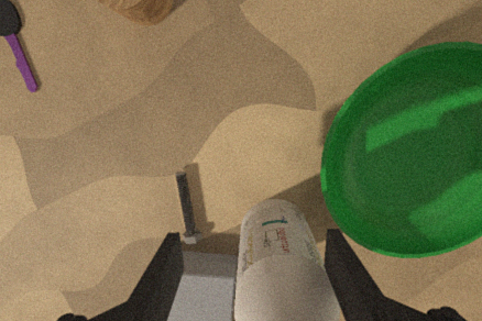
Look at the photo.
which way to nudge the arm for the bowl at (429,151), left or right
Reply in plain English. To reach the bowl at (429,151), the hand has to go right.
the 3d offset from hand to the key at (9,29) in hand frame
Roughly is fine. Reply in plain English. Measured from the fingertips in the gripper frame, the key at (9,29) lies 0.14 meters to the left, 0.10 meters up and 0.08 meters forward.
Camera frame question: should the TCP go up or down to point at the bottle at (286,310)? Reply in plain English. To be aimed dead at the bottle at (286,310), I should move in my camera view down.
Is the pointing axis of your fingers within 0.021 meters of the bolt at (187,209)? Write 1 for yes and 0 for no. 0
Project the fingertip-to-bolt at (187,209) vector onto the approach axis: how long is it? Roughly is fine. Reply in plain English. In the pointing direction, the distance still to close between the jaws and the bolt at (187,209) is 0.07 meters.
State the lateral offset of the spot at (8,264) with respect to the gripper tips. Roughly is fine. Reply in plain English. The lateral shift required before the jaws line up with the spot at (8,264) is 0.20 meters to the left.
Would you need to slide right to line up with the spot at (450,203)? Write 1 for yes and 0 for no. 1
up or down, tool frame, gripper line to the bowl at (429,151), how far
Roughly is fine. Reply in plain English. In the eye-in-hand camera, the up/down gap between the gripper's aim and the bowl at (429,151) is 0.03 meters up.
